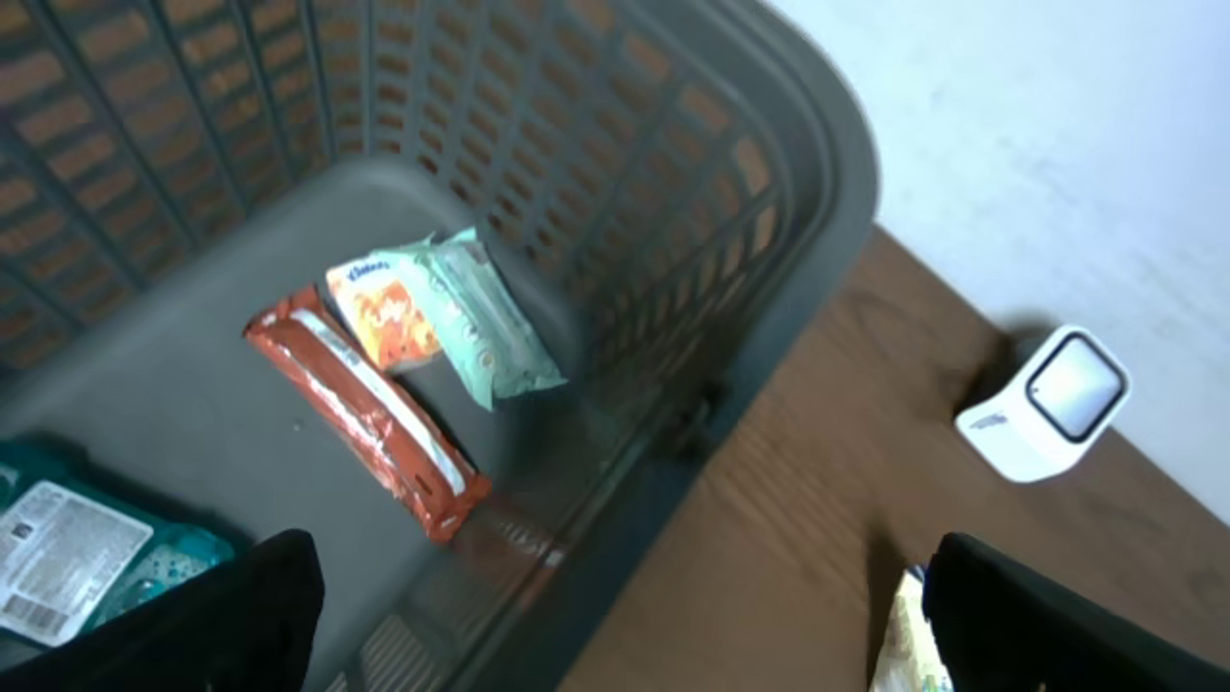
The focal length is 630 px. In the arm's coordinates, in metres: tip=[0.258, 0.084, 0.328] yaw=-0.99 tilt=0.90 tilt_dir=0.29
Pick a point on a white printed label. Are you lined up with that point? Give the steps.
White printed label: pixel (58, 539)
Going straight down, the gripper lands at: (434, 594)
Gap right in the picture ≈ -0.175 m
Gap up in the picture ≈ 0.020 m
Picture right, in the arm's axes = (cos(yaw), sin(yaw)) = (cos(-0.99), sin(-0.99)) = (0.549, -0.836)
Picture up, in the arm's axes = (-sin(yaw), cos(yaw)) = (0.836, 0.549)
Move = gap right × picture right + gap up × picture up = -0.175 × (0.549, -0.836) + 0.020 × (0.836, 0.549) = (-0.079, 0.157) m
Goal = tip + move = (0.258, 0.084) + (-0.079, 0.157) = (0.179, 0.241) m
Distance to move = √((-0.079)² + 0.157²) = 0.176 m
Lined up (within 0.02 m)? 0.176 ≥ 0.02, so no
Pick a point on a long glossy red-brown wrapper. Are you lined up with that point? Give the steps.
Long glossy red-brown wrapper: pixel (366, 414)
Going straight down, the gripper lands at: (434, 594)
Gap right in the picture ≈ -0.054 m
Gap up in the picture ≈ 0.099 m
Picture right, in the arm's axes = (cos(yaw), sin(yaw)) = (cos(-0.99), sin(-0.99)) = (0.549, -0.836)
Picture up, in the arm's axes = (-sin(yaw), cos(yaw)) = (0.836, 0.549)
Move = gap right × picture right + gap up × picture up = -0.054 × (0.549, -0.836) + 0.099 × (0.836, 0.549) = (0.053, 0.099) m
Goal = tip + move = (0.258, 0.084) + (0.053, 0.099) = (0.311, 0.183) m
Distance to move = √(0.053² + 0.099²) = 0.112 m
Lined up (within 0.02 m)? 0.112 ≥ 0.02, so no
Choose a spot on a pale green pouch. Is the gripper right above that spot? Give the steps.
Pale green pouch: pixel (452, 308)
Going straight down, the gripper lands at: (434, 594)
Gap right in the picture ≈ -0.013 m (measured parallel to the ground, though from here the point appears right of the landing spot)
Gap up in the picture ≈ 0.166 m
Picture right, in the arm's axes = (cos(yaw), sin(yaw)) = (cos(-0.99), sin(-0.99)) = (0.549, -0.836)
Picture up, in the arm's axes = (-sin(yaw), cos(yaw)) = (0.836, 0.549)
Move = gap right × picture right + gap up × picture up = -0.013 × (0.549, -0.836) + 0.166 × (0.836, 0.549) = (0.132, 0.102) m
Goal = tip + move = (0.258, 0.084) + (0.132, 0.102) = (0.390, 0.186) m
Distance to move = √(0.132² + 0.102²) = 0.167 m
Lined up (within 0.02 m)? 0.167 ≥ 0.02, so no
